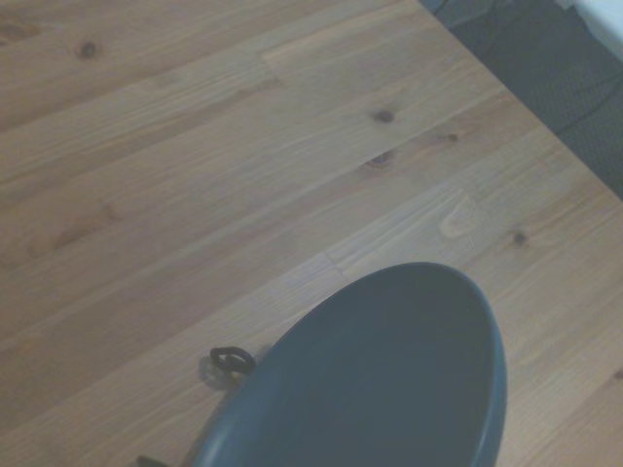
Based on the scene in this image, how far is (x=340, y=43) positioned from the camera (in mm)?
542

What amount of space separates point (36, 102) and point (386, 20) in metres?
0.317

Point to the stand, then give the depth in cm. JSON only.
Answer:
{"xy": [230, 360], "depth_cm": 37.6}

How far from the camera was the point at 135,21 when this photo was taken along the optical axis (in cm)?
51.0

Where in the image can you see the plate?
(389, 379)

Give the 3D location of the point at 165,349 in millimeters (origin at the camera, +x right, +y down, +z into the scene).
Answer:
(-91, 72, 379)

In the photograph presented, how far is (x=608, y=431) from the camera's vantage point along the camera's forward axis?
0.402 m

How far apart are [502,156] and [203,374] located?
0.306m

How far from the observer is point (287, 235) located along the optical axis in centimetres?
43.5

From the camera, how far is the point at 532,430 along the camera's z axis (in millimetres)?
393

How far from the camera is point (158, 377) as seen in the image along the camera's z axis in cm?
37.1

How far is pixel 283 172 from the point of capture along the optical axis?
46.2 cm

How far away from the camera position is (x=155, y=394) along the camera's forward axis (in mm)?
365

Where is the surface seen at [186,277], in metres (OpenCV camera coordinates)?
(-0.083, 0.028, 0.405)

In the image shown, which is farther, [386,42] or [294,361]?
[386,42]

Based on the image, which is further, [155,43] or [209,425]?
[155,43]

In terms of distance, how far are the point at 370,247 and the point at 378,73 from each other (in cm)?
17.8

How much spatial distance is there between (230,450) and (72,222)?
18.9 cm
